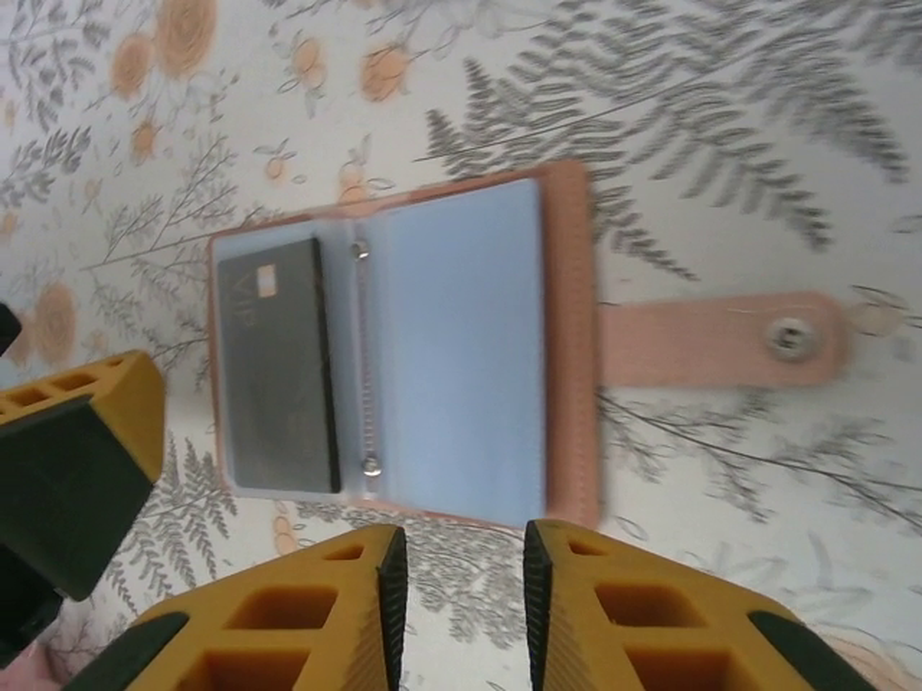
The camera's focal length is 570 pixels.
Measured sideways from the fingers, the position of the dark VIP credit card is 2.6 inches to the left.
The lateral move that lines the hand up with the blue-grey page at (455, 303) is 0.1 inches to the left.
Along the gripper's pointing direction, the blue-grey page at (455, 303) lies ahead of the fingertips by 3.8 inches.
